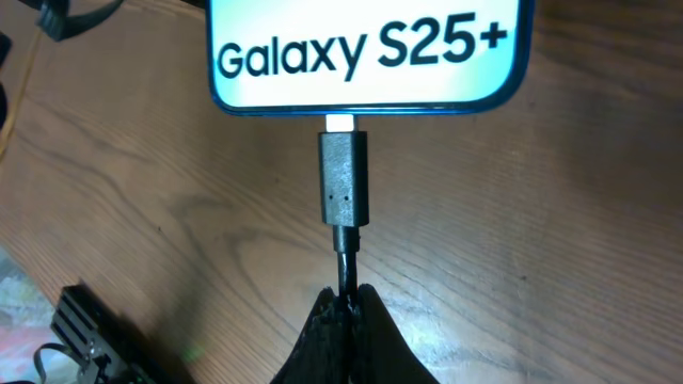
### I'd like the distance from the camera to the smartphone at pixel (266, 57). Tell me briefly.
Looks like 8 cm.

